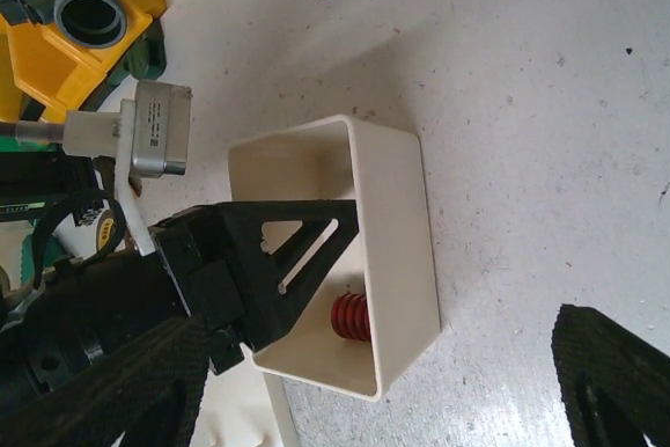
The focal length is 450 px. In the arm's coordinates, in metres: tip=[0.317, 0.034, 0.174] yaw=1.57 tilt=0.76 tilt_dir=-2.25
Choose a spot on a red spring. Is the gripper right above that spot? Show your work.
Red spring: pixel (351, 319)
Spot straight below the gripper: (571, 236)
Error right in the picture ≈ -0.125 m
Error up in the picture ≈ -0.059 m
Picture right, in the arm's axes = (cos(yaw), sin(yaw)) = (cos(1.57), sin(1.57)) = (0.001, 1.000)
Picture up, in the arm's axes = (-sin(yaw), cos(yaw)) = (-1.000, 0.001)
Move = error right × picture right + error up × picture up = -0.125 × (0.001, 1.000) + (-0.059) × (-1.000, 0.001) = (0.059, -0.125) m
New position = tip + move = (0.317, 0.034) + (0.059, -0.125) = (0.376, -0.091) m
Length of the move = √(0.059² + (-0.125)²) = 0.138 m
Lined up (within 0.02 m)? 0.138 ≥ 0.02, so no
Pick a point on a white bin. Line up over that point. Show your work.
White bin: pixel (340, 156)
Spot straight below the gripper: (571, 236)
Error right in the picture ≈ -0.153 m
Error up in the picture ≈ 0.044 m
Picture right, in the arm's axes = (cos(yaw), sin(yaw)) = (cos(1.57), sin(1.57)) = (0.001, 1.000)
Picture up, in the arm's axes = (-sin(yaw), cos(yaw)) = (-1.000, 0.001)
Move = error right × picture right + error up × picture up = -0.153 × (0.001, 1.000) + 0.044 × (-1.000, 0.001) = (-0.044, -0.153) m
New position = tip + move = (0.317, 0.034) + (-0.044, -0.153) = (0.273, -0.119) m
Length of the move = √((-0.044)² + (-0.153)²) = 0.159 m
Lined up to begin with (within 0.02 m)? 0.159 ≥ 0.02, so no
